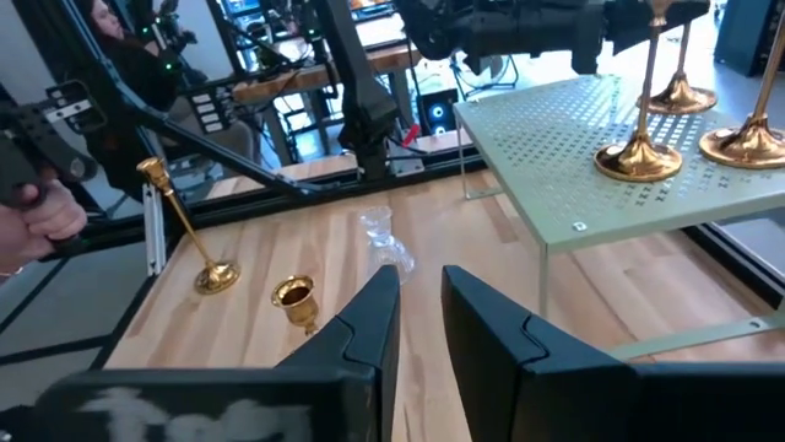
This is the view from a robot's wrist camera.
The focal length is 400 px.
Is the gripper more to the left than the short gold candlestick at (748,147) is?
Yes

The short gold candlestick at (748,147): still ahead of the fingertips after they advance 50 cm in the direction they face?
No

